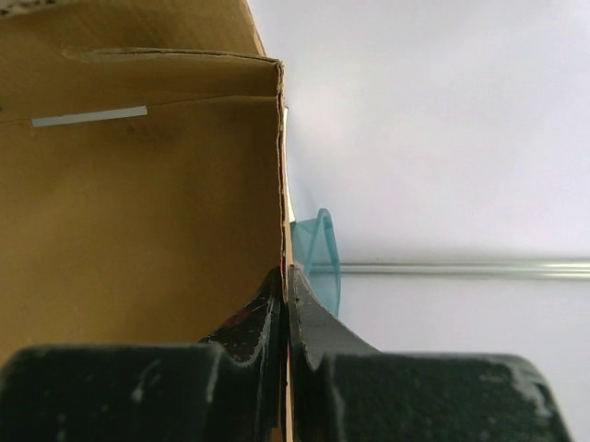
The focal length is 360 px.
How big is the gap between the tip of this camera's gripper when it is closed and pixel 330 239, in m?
0.620

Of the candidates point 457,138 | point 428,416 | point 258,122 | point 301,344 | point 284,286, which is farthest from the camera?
point 457,138

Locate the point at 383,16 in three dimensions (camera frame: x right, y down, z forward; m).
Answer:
(0.132, -0.312, 0.536)

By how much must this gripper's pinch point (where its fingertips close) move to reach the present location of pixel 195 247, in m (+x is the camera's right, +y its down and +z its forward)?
(-0.043, -0.009, 0.020)

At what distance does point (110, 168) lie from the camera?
0.169m

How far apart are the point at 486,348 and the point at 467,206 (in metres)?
0.271

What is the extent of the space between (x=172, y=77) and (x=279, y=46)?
1.641 ft

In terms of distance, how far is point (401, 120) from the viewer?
631 millimetres

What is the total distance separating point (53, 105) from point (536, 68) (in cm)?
63.4

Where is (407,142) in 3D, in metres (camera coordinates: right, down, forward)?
(0.205, -0.149, 0.655)

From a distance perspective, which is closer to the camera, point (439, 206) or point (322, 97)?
point (322, 97)

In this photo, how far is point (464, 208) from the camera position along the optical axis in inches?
28.27

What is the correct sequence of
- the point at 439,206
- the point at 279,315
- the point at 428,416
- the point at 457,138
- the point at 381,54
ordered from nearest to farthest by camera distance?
1. the point at 428,416
2. the point at 279,315
3. the point at 381,54
4. the point at 457,138
5. the point at 439,206

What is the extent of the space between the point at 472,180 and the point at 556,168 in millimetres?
135

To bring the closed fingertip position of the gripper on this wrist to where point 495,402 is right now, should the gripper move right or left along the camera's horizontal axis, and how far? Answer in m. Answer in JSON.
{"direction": "right", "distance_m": 0.021}

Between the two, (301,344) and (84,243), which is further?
(84,243)

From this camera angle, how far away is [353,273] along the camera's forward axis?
33.87 inches

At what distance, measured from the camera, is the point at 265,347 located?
0.075 metres

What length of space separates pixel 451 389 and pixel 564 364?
790 mm

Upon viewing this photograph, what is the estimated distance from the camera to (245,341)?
7.6cm

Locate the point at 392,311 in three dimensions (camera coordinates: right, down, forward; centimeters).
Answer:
(20.6, 18.5, 76.2)

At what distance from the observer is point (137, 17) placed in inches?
5.39

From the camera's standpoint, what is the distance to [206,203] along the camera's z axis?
0.169 m

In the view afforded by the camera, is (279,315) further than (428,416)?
Yes

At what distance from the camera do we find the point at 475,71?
55.9cm

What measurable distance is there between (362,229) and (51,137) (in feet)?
2.273

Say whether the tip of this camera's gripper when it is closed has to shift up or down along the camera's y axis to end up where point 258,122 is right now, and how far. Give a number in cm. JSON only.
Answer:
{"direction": "up", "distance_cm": 6.6}
